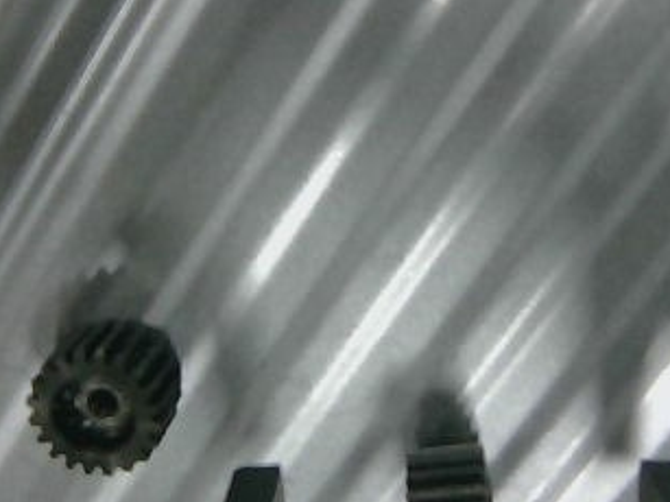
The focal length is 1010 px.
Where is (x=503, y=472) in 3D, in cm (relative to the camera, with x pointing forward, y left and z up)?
(16.5, -2.7, -3.5)

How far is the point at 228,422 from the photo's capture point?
168 mm

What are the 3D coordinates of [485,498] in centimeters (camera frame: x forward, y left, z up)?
(15.2, -2.2, -3.6)

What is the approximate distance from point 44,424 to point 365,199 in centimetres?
5.9

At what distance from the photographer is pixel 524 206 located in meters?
0.15

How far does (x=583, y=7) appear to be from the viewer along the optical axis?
5.45 inches

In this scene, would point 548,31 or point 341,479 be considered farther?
point 341,479

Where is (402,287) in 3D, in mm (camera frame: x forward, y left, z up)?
(156, -10, -5)

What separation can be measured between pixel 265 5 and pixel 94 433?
2.76 inches

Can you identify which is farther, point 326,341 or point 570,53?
point 326,341

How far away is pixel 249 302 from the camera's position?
16.0cm

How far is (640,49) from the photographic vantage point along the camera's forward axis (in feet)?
0.46

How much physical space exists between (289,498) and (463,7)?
0.280 feet

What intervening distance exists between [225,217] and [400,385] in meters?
0.04

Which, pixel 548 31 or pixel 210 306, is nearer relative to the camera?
pixel 548 31

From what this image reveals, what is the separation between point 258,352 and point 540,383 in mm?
45

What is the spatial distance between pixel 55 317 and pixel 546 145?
0.08 m

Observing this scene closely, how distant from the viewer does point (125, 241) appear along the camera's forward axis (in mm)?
159

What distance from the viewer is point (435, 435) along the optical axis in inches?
6.48

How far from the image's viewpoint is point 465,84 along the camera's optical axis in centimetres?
14.4

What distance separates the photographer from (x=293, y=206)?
154 mm
